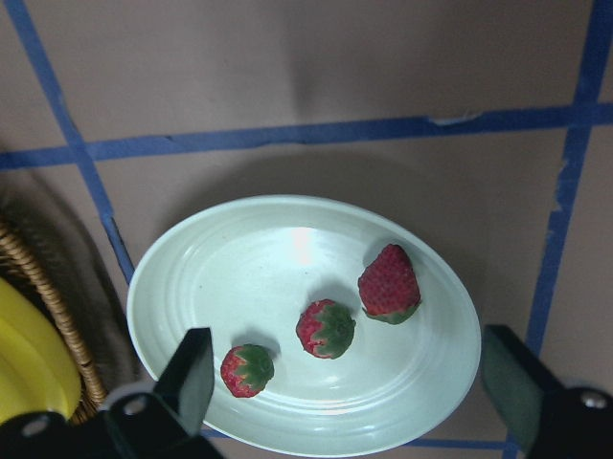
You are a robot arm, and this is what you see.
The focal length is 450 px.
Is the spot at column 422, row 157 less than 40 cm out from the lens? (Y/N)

Y

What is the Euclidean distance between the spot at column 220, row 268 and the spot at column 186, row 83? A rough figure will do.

10 cm

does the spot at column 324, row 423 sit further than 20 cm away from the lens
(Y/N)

Y

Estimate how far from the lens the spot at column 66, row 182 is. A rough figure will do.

24 cm

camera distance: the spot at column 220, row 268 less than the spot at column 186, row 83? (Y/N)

N

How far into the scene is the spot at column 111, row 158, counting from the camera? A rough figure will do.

23 cm

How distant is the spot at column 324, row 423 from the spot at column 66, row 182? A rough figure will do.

22 cm

